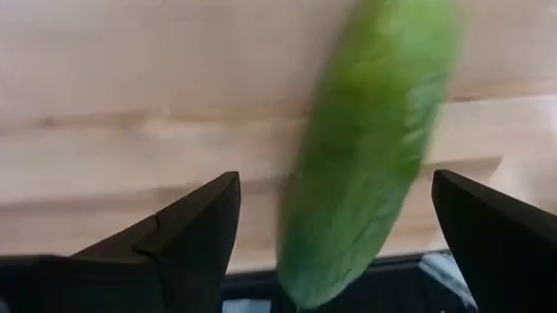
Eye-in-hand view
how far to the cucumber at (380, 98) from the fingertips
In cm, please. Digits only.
3.1
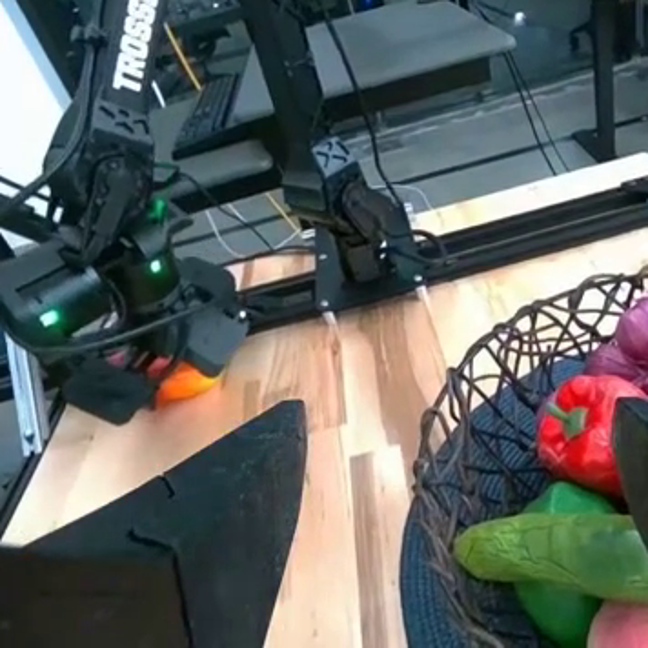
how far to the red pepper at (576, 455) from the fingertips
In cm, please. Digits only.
24.2
